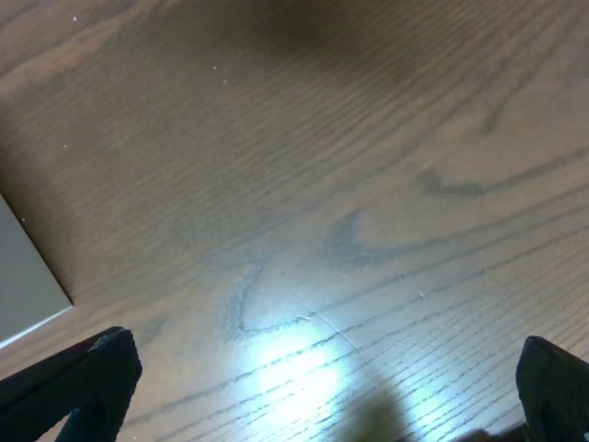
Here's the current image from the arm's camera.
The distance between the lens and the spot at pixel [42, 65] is 28.1 cm.
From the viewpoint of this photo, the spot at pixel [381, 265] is 27.5 cm away.
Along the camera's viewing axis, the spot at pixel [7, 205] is 29.0 cm out.
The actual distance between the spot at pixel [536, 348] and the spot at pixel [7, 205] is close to 32.8 cm.
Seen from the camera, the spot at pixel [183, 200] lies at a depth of 28.3 cm.
